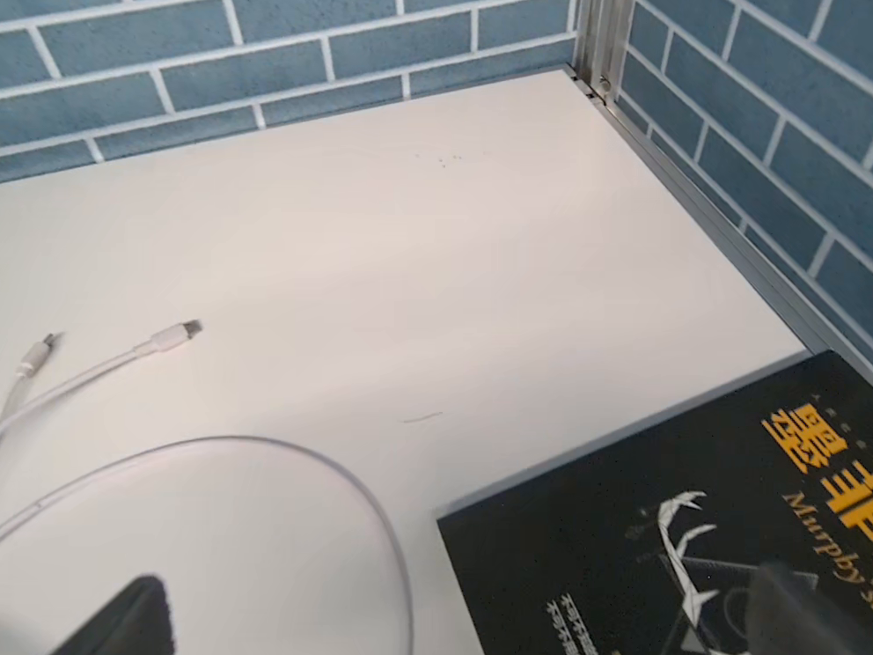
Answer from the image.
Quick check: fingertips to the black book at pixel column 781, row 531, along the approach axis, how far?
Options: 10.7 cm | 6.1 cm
10.7 cm
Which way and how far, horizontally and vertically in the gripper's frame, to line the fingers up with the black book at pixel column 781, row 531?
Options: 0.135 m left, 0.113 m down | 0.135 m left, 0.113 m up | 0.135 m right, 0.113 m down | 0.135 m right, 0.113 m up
0.135 m right, 0.113 m down
